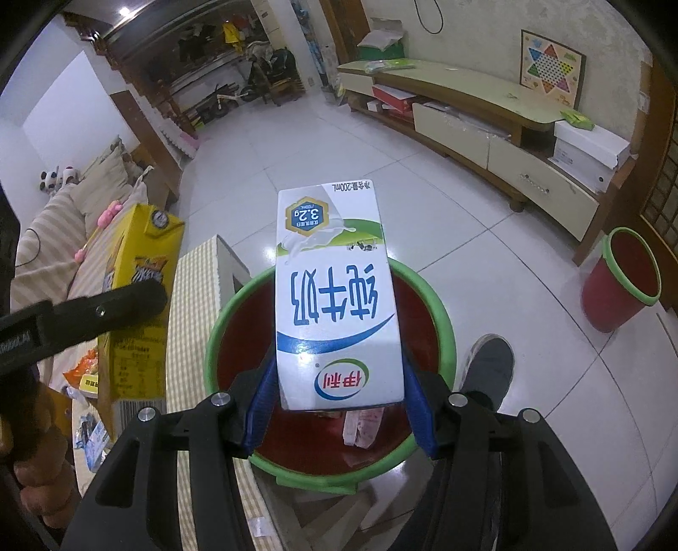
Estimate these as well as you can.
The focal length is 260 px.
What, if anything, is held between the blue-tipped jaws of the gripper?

An upside-down milk carton

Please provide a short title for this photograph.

Gripper Holding a Carton Above a Bin

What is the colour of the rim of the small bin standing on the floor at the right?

The rim of that bin is green.

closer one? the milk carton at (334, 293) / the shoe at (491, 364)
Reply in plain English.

Comparing how far the milk carton at (334, 293) and the shoe at (491, 364) are from the camera, the nearer is the milk carton.

